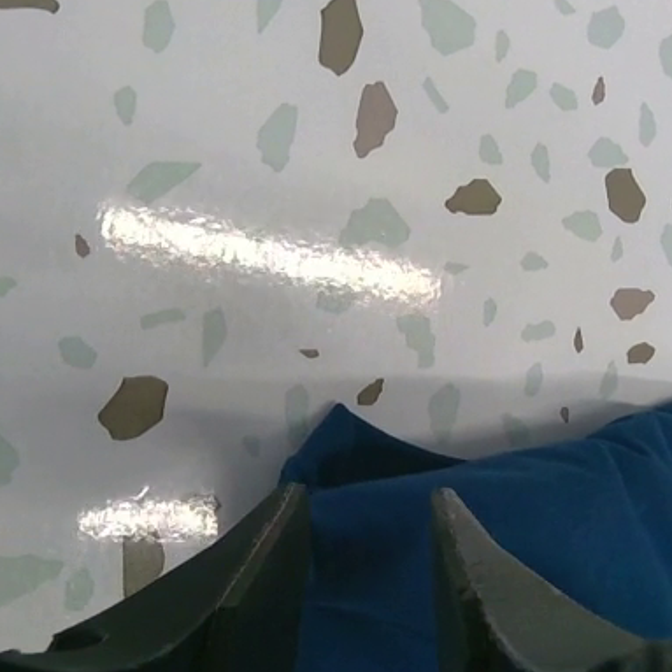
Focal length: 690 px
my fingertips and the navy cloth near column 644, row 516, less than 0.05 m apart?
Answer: No
